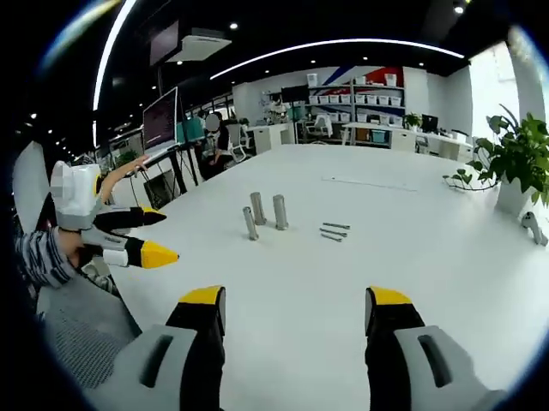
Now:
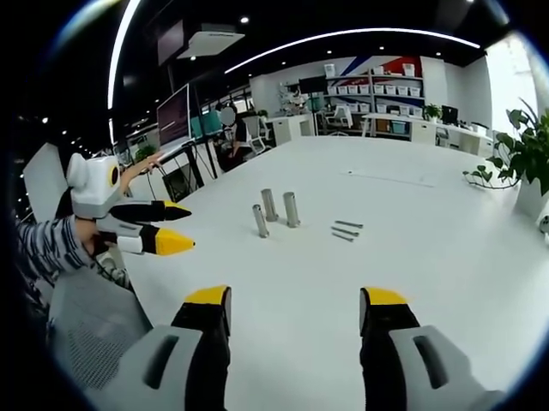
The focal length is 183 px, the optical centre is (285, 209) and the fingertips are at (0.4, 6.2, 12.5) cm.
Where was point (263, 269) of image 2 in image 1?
[254, 272]
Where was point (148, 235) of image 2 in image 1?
[134, 248]
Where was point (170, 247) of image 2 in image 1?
[155, 260]
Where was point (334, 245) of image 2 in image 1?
[323, 246]
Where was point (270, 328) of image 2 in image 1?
[264, 331]
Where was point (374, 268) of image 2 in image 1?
[363, 267]
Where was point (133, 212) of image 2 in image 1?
[114, 220]
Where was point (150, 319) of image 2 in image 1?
[139, 325]
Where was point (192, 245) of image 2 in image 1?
[177, 258]
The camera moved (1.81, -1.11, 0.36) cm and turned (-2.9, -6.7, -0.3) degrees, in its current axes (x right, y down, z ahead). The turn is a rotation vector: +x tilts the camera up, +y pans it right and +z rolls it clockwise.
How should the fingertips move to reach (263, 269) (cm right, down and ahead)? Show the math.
In image 1: (254, 272)
Lens distortion: too large to triangulate
Estimated depth ≈ 26.0 cm
Right of the camera ≈ -3.2 cm
Down from the camera ≈ 8.9 cm
Offset = (right, down, depth) - fingertips = (-3.2, 8.9, 26.0) - (0.4, 6.2, 12.5) = (-3.6, 2.7, 13.5) cm
Between the fingers? no
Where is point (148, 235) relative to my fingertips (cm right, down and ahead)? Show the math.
In image 1: (134, 248)
Lens distortion: too large to triangulate
Estimated depth ≈ 16.1 cm
Right of the camera ≈ -15.3 cm
Down from the camera ≈ 2.8 cm
Offset = (right, down, depth) - fingertips = (-15.3, 2.8, 16.1) - (0.4, 6.2, 12.5) = (-15.7, -3.4, 3.6) cm
Between the fingers? no
